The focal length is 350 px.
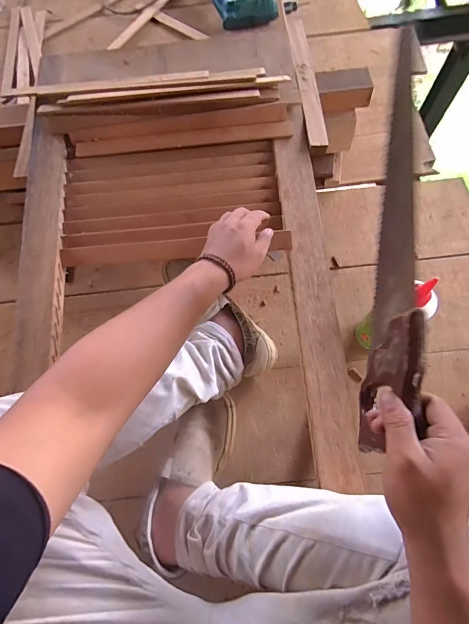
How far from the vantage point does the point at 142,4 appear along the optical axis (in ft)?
3.370

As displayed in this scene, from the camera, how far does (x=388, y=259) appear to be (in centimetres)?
37.4

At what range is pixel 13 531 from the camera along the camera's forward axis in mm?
203

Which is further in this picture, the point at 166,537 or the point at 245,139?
the point at 245,139

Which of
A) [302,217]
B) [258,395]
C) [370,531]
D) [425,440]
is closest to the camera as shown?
[425,440]

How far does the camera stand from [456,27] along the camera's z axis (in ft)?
3.762

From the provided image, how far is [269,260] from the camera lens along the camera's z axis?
72.7 centimetres

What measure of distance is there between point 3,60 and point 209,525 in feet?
4.231

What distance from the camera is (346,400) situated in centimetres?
50.9

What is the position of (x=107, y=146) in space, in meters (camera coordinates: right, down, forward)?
(-0.229, -0.300, 0.621)

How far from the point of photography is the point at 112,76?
2.111 ft

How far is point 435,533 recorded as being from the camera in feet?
0.912

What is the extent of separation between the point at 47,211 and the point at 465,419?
2.633ft

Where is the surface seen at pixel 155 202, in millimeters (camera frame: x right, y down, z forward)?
(-138, -191, 603)

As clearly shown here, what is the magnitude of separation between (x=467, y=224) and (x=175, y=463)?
0.745 meters

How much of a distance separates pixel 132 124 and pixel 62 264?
275mm

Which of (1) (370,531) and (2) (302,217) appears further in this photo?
(2) (302,217)

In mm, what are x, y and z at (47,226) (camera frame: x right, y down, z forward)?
(-317, -145, 584)

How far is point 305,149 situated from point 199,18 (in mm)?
732

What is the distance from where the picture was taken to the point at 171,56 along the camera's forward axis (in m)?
0.685

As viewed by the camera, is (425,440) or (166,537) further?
(166,537)

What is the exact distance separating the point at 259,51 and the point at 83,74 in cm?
34.2

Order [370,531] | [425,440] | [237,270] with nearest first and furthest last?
1. [425,440]
2. [370,531]
3. [237,270]
